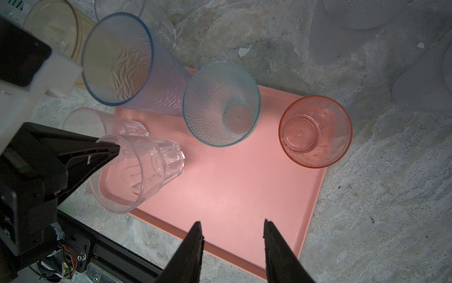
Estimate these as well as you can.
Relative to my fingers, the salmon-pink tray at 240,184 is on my right.
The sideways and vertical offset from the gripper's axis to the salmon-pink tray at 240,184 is 1.8 centimetres right and 9.3 centimetres down.
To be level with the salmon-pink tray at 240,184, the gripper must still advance 14.5 centimetres.
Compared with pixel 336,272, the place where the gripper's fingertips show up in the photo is higher.
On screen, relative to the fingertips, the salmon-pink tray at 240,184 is higher.
